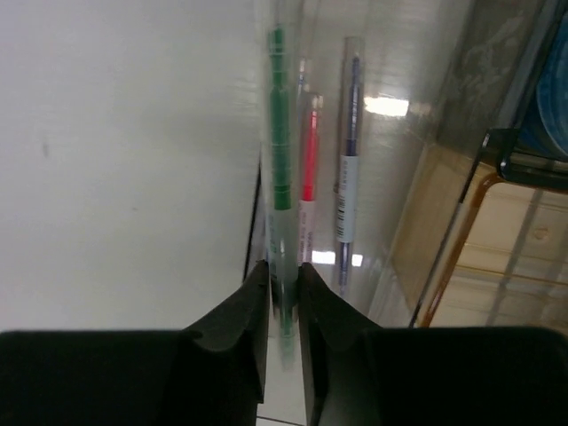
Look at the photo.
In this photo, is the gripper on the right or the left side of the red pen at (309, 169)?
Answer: Left
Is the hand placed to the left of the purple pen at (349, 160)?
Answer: Yep
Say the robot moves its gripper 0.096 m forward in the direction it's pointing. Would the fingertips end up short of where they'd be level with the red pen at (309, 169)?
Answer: Nope
